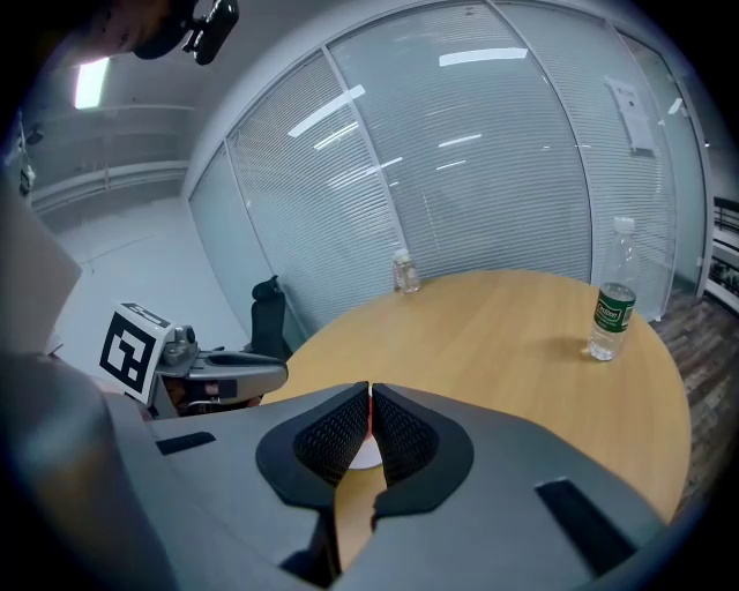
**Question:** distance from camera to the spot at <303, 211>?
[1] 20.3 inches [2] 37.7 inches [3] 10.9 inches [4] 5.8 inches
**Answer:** [2] 37.7 inches

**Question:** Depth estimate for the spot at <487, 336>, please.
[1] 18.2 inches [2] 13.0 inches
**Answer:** [2] 13.0 inches

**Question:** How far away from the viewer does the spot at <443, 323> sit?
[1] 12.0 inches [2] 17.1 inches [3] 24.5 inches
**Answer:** [2] 17.1 inches

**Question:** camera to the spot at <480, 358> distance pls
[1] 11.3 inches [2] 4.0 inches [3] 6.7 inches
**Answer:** [1] 11.3 inches

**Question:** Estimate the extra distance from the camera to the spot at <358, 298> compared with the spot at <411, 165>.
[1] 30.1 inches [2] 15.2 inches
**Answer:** [2] 15.2 inches

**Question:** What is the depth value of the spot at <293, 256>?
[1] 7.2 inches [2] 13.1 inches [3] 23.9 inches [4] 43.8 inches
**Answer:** [4] 43.8 inches

